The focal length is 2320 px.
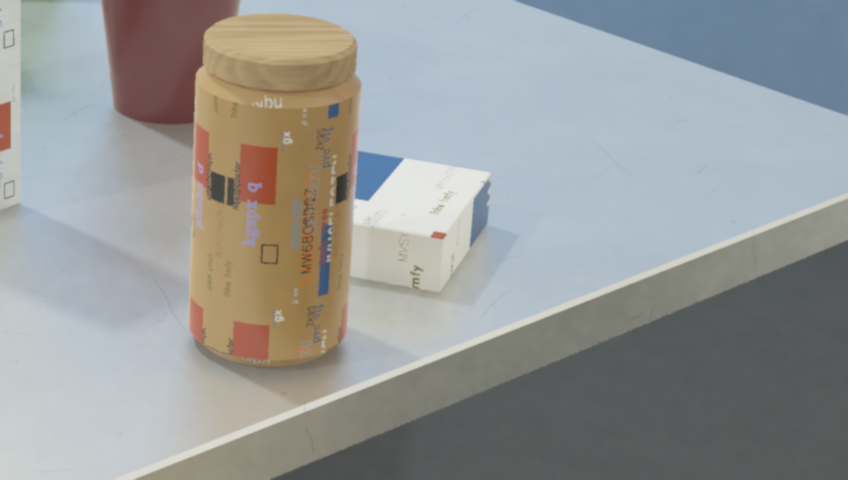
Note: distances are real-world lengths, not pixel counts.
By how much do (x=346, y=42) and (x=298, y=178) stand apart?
6.2 cm

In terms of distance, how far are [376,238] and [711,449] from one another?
1.917 meters

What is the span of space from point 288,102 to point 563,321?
0.679 ft

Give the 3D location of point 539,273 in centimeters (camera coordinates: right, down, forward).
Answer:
(5.6, 1.6, 113.0)

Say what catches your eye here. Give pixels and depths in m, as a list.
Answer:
- jar (273, 188): 0.977 m

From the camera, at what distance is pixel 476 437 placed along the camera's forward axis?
2.942 metres

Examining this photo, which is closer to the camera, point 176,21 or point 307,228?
point 307,228

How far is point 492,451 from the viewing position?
2911mm

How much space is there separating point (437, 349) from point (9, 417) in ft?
0.653

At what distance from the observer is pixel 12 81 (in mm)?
1135

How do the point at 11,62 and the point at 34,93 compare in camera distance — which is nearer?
the point at 11,62

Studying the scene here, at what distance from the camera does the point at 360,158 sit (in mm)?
1176

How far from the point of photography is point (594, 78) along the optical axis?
1.406 metres

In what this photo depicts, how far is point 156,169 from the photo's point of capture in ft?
4.006

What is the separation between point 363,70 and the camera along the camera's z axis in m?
1.390

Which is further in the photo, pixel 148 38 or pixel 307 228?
pixel 148 38

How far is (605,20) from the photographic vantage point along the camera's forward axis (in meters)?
3.641

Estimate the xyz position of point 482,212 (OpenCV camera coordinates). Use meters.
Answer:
(0.029, -0.014, 1.165)
